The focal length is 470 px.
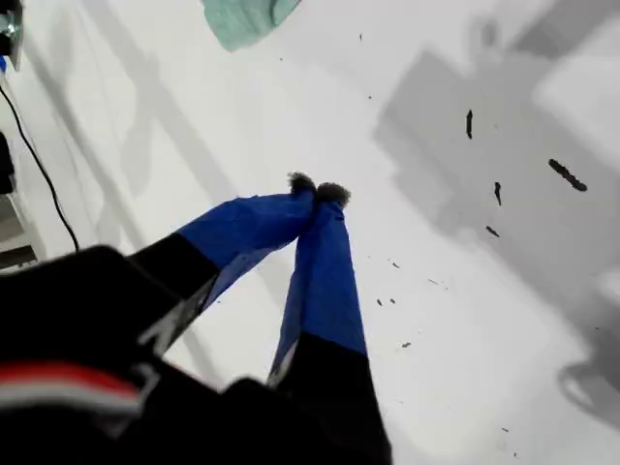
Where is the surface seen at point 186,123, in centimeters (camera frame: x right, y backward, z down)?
(-8.2, -32.6, -7.6)

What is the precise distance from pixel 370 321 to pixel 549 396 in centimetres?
8.3

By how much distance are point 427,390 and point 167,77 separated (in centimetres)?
25.9

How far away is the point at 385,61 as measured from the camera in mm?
194

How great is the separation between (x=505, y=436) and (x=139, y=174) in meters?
0.333

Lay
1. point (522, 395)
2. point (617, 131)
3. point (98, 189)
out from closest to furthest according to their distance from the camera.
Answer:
point (617, 131), point (522, 395), point (98, 189)

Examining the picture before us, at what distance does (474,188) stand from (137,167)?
307mm

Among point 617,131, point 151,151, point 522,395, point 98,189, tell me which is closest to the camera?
point 617,131

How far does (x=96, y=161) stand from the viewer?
18.37 inches

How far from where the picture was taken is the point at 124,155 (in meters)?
0.417

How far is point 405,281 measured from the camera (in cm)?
21.8

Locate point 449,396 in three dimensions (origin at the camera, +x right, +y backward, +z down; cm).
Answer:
(6.6, -22.1, 7.5)

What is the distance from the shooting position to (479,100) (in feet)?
0.564

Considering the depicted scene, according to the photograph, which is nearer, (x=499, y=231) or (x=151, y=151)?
(x=499, y=231)

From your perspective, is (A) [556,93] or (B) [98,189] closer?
(A) [556,93]

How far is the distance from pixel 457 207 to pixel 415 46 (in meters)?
0.065

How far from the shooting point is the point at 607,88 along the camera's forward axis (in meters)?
0.146

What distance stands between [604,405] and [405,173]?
0.377 ft

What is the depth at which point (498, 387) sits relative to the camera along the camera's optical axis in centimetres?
20.3

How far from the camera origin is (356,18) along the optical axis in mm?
199

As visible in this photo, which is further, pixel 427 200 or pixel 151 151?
pixel 151 151

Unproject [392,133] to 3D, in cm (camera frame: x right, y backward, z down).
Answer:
(3.6, -20.1, -4.3)

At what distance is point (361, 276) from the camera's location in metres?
0.236
